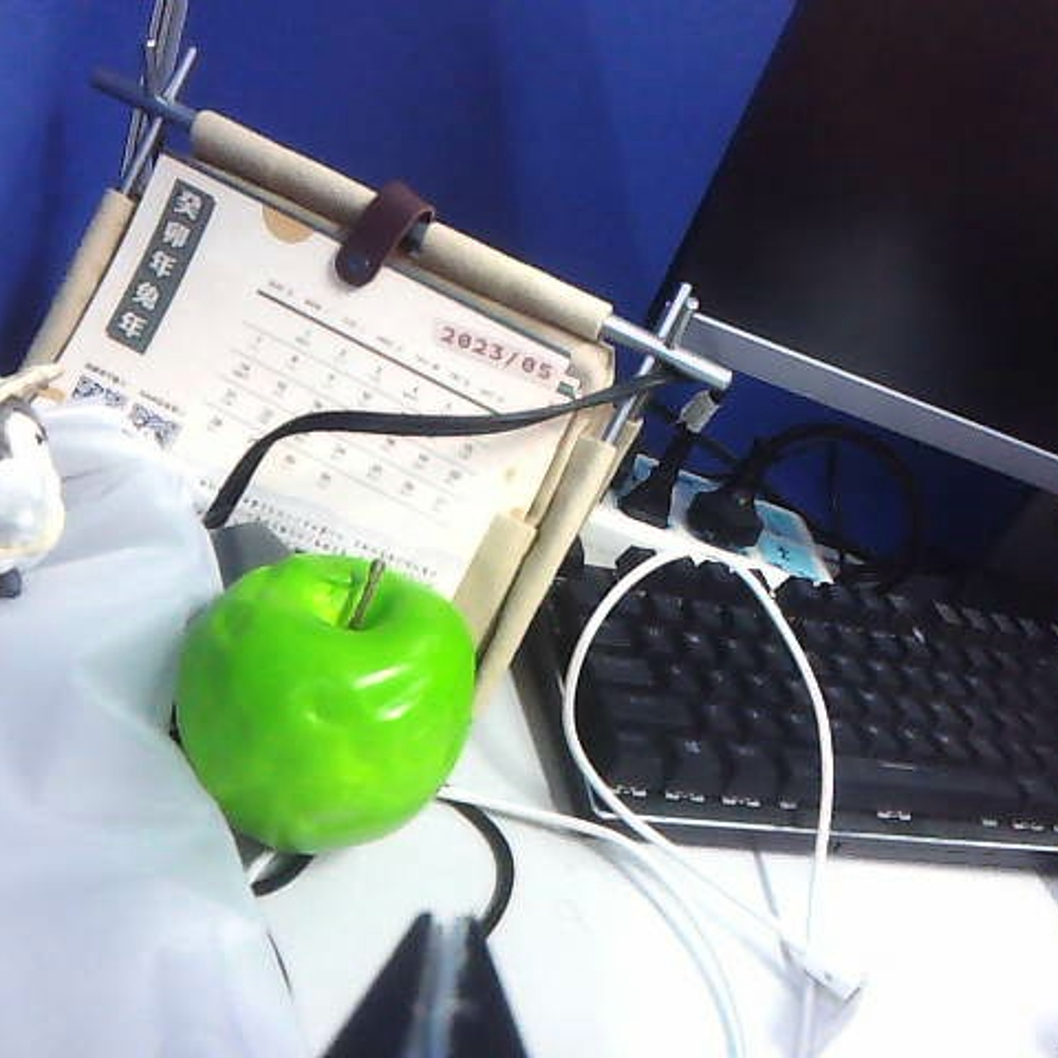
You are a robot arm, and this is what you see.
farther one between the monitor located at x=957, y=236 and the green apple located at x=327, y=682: The monitor
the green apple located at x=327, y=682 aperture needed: 0.079 m
